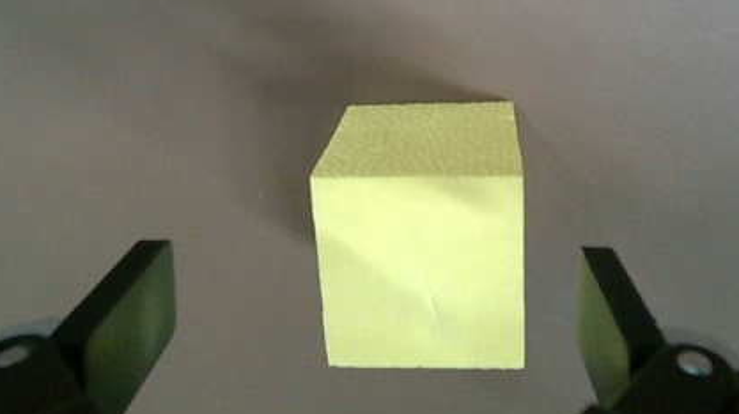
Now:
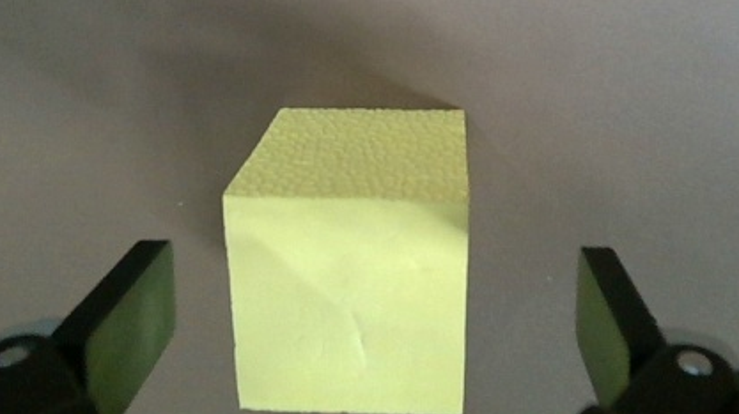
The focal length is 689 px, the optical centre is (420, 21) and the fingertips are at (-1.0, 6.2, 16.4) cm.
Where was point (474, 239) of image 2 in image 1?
[528, 214]
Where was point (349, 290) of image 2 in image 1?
[421, 257]
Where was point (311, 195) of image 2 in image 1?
[385, 175]
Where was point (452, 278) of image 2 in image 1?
[511, 244]
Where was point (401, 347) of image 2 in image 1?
[468, 308]
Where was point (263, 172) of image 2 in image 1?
[341, 158]
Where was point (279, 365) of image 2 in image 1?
[361, 326]
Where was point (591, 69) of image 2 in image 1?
[626, 60]
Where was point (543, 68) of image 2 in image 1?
[582, 60]
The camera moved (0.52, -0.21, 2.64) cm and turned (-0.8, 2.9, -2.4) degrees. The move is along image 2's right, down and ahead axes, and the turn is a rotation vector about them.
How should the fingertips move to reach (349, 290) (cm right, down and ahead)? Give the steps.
Match in image 1: (421, 257)
Lens distortion: small
Without the rotation = (421, 257) rotated by (0.8, -2.9, 2.4) degrees = (377, 246)
Shift in y = 246 - 290 = -44 px
Pixels from centre = 246 - 21 = 225 px
Depth = (focal length · move down - pixels from centre · move ahead) / shift = (689 · (-0.21) - 225 · 2.64) / (-44) = (-144.69 - 594) / (-44) = -738.69 / (-44) = 16.8 cm
Right of the camera = (x - centre x) · depth / focal length = (349 - 420) · 16.8 / 689 = -1.7 cm
Down from the camera = (y - centre y) · depth / focal length = (290 - 21) · 16.8 / 689 = 6.6 cm
From the fingertips = (right, down, depth) - fingertips = (-1.7, 6.6, 16.8) - (-1.0, 6.2, 16.4) = (-0.7, 0.4, 0.4) cm
Between the fingers? yes
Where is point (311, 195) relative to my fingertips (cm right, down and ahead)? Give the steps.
Match in image 1: (385, 175)
Lens distortion: small
Without the rotation = (385, 175) rotated by (0.8, -2.9, 2.4) degrees = (344, 163)
Shift in x = 344 - 311 = 33 px
Pixels from centre = 344 - 420 = -76 px
Depth = (focal length · move right - pixels from centre · move ahead) / shift = (689 · 0.52 - (-76) · 2.64) / 33 = (358.28 - (-200.64)) / 33 = 558.92 / 33 = 16.9 cm
Right of the camera = (x - centre x) · depth / focal length = (311 - 420) · 16.9 / 689 = -2.7 cm
Down from the camera = (y - centre y) · depth / focal length = (195 - 21) · 16.9 / 689 = 4.3 cm
From the fingertips = (right, down, depth) - fingertips = (-2.7, 4.3, 16.9) - (-1.0, 6.2, 16.4) = (-1.7, -1.9, 0.5) cm
Between the fingers? no
